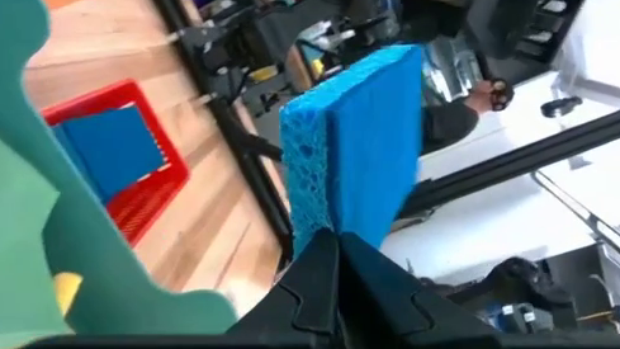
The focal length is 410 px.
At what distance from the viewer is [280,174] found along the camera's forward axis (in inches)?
34.68

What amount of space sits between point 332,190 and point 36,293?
0.178 metres

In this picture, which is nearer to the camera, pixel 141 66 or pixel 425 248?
pixel 141 66

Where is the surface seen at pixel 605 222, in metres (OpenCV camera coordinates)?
(2.284, 0.374, 3.190)

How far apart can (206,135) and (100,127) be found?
32.0cm

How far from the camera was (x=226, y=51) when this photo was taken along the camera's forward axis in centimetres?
67.5

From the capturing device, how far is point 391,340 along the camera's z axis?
6.1 centimetres

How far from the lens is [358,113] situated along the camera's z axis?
118 mm

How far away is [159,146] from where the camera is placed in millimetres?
409

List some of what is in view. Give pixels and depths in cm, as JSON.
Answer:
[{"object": "sponge", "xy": [355, 138], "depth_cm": 11.7}]

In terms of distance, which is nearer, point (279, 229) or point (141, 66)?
point (141, 66)

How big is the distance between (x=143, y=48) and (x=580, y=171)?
406.6 cm

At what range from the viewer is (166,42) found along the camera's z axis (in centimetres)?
64.5

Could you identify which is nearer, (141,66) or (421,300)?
(421,300)

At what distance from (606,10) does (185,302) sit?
4.191 metres

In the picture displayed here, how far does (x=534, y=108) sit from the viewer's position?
4.260 meters

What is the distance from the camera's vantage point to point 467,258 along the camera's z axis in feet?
12.767

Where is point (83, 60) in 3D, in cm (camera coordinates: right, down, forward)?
(-24.1, -12.1, 42.9)
